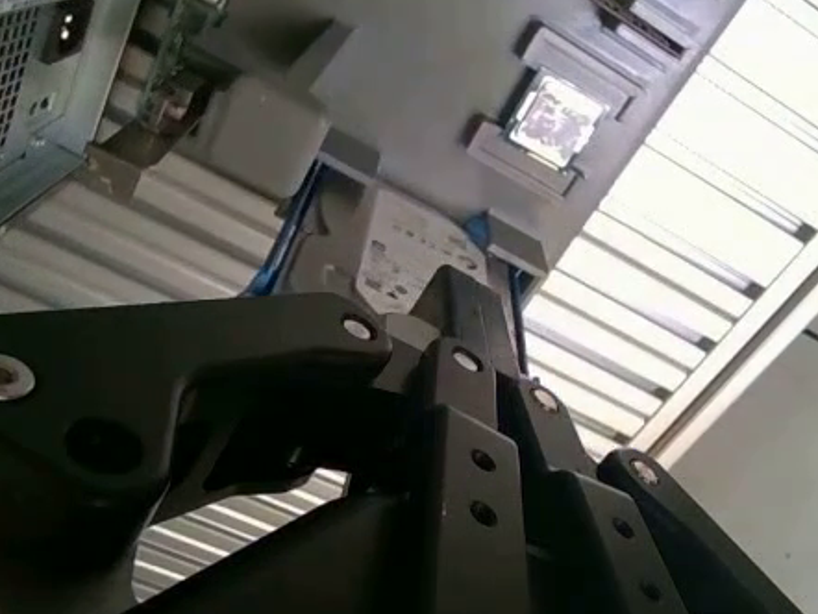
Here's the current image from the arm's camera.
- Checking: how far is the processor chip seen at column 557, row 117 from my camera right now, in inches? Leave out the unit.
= 13.0
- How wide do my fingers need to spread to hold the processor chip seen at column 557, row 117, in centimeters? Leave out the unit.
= 3.5
